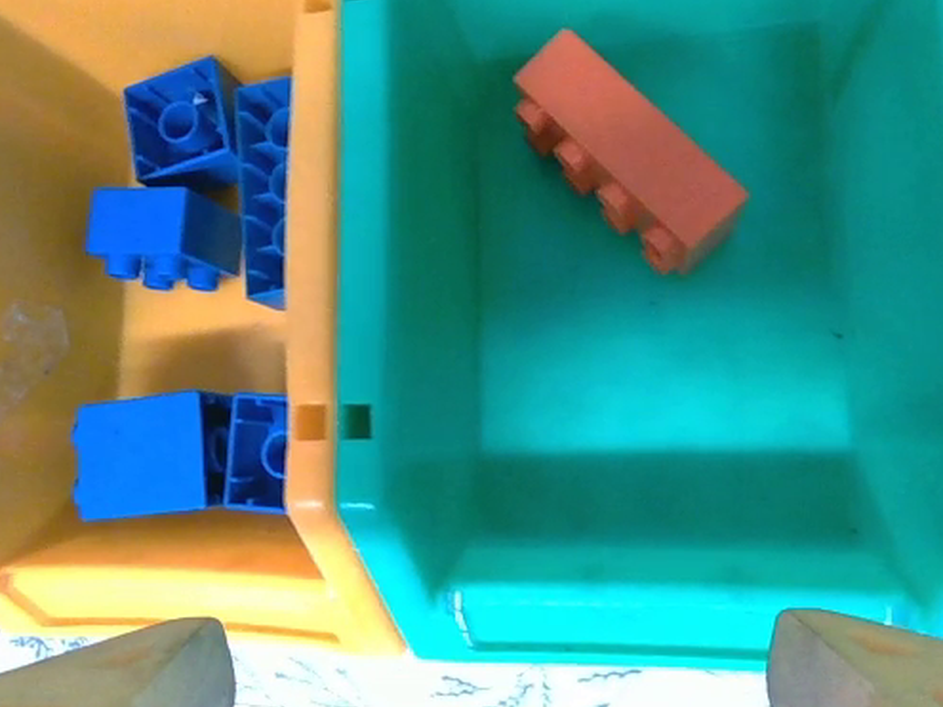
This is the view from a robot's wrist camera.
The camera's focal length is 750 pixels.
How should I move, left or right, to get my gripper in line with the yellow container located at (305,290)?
Confirmed: left.
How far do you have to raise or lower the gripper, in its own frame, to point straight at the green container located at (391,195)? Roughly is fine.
Move the gripper 4 cm up.
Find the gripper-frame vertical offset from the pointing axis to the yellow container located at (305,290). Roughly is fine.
You'd move 2 cm up.
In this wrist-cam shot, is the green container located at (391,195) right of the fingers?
no
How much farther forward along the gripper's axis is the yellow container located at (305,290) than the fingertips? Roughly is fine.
It's 7 cm.
